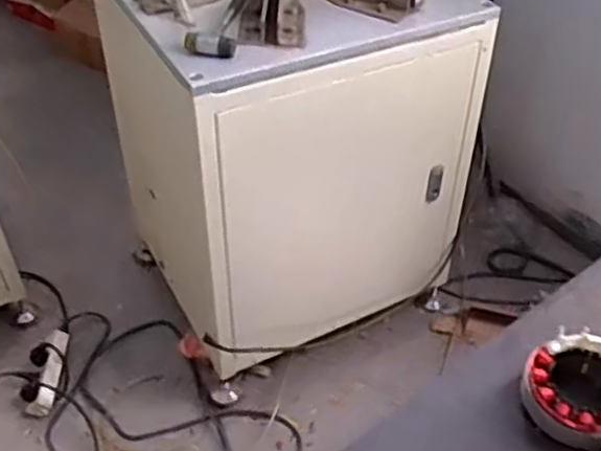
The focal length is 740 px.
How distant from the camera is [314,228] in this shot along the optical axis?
4.365 ft

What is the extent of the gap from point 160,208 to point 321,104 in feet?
1.546

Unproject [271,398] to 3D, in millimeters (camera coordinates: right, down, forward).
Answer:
(-58, 345, 1499)

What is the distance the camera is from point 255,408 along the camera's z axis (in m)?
1.505

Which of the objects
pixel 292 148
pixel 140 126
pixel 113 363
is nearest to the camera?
pixel 292 148

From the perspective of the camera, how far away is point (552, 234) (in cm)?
184.8

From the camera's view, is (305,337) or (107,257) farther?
(107,257)

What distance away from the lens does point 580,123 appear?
180.0 cm

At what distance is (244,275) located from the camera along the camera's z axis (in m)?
1.299

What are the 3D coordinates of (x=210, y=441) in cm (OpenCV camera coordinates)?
(-17.3, 41.7, 146.2)

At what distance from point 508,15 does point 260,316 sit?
95.3 cm

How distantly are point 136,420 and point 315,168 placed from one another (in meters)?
0.633

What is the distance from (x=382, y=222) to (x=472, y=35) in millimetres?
387

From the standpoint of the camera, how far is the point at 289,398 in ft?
4.993

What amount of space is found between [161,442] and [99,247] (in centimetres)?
51.1

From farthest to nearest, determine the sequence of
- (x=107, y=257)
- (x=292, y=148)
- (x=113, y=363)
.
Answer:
(x=107, y=257) → (x=113, y=363) → (x=292, y=148)

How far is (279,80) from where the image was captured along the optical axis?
41.56 inches

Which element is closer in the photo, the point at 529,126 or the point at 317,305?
the point at 317,305

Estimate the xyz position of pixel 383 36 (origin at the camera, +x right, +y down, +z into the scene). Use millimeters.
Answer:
(126, -290, 1124)

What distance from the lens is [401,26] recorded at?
1150 mm

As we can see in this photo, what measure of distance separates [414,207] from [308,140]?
32.2 cm

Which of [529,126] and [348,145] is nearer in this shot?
[348,145]

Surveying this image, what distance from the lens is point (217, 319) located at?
1.333 metres
